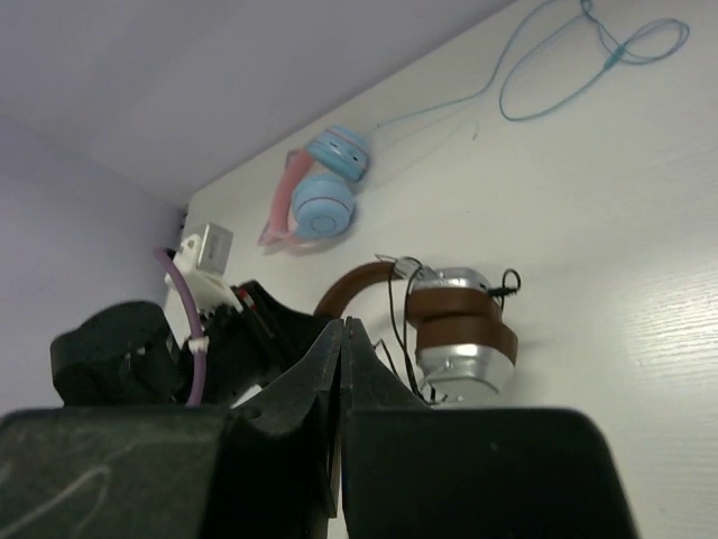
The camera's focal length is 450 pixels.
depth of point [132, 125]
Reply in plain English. The estimated depth of point [132, 125] from the camera is 78.9 cm.
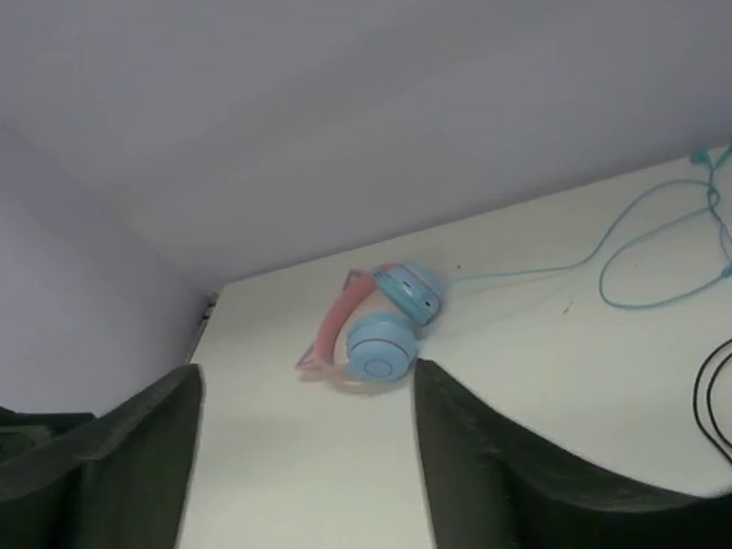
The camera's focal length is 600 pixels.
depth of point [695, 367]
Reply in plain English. The estimated depth of point [695, 367] from the camera is 53.3 cm.
